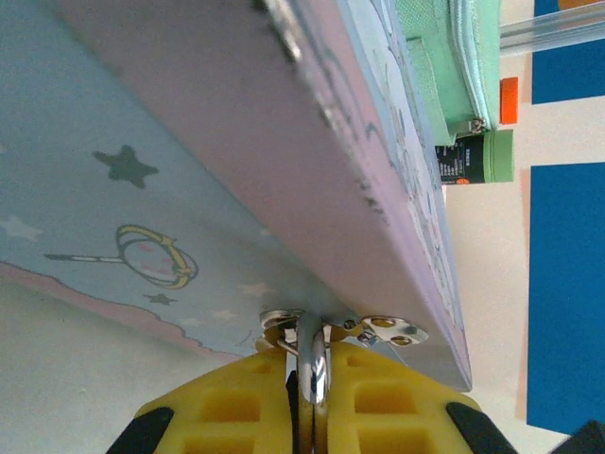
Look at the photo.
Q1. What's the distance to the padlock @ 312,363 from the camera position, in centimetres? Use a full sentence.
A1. The padlock @ 312,363 is at a depth of 6.8 centimetres.

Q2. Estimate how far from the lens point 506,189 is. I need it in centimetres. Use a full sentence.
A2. In camera coordinates, point 506,189 has a depth of 64.0 centimetres.

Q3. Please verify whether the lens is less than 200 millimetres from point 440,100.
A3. No

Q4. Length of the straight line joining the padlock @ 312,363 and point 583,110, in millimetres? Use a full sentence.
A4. The Euclidean distance from the padlock @ 312,363 to point 583,110 measures 736 millimetres.

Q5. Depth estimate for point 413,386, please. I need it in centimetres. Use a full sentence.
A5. The z-distance from the camera to point 413,386 is 6.9 centimetres.

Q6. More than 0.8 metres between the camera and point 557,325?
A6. No

